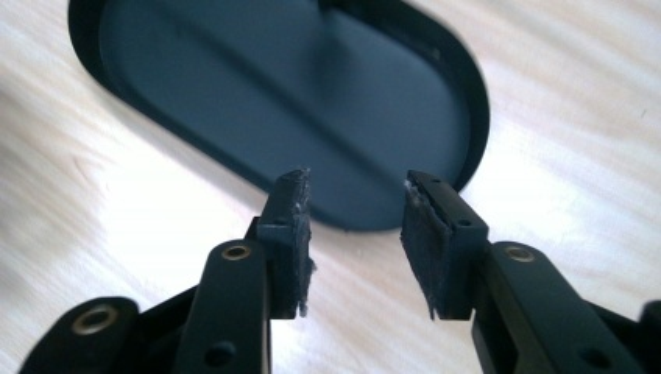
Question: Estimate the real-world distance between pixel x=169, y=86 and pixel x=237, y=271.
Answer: Looks like 0.225 meters.

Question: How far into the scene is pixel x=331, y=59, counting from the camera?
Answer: 0.245 meters from the camera.

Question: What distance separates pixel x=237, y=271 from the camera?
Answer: Around 0.065 meters.

